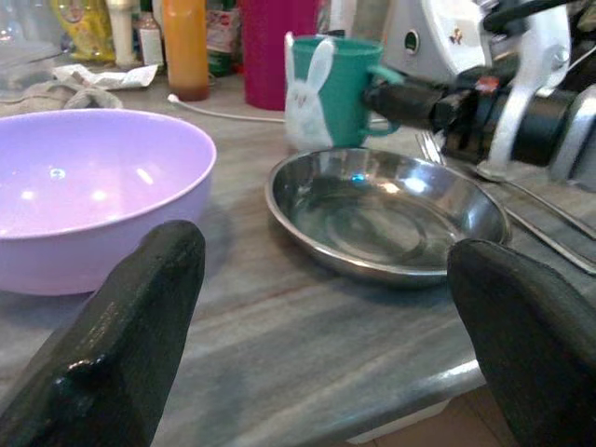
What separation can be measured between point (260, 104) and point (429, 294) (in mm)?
347

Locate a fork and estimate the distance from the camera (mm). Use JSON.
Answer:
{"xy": [430, 149], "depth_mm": 376}

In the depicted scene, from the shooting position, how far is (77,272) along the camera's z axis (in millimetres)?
157

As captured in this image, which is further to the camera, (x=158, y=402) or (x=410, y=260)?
(x=410, y=260)

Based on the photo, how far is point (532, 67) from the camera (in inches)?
8.32

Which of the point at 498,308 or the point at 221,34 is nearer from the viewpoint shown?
the point at 498,308

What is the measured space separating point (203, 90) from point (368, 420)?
43.9 centimetres

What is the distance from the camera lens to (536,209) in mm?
315

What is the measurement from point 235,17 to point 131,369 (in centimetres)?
59.1

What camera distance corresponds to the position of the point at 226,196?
0.285m

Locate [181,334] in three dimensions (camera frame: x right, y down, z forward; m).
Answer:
(-0.027, 0.025, 0.085)

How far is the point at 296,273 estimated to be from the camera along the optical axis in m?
0.224

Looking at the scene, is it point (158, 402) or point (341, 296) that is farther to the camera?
point (341, 296)

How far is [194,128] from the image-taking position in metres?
0.232

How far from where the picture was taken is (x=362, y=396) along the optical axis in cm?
16.4

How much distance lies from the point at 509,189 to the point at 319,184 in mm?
181

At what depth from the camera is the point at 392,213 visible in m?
0.282

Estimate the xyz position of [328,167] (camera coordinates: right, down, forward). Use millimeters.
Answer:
(21, -44, 298)
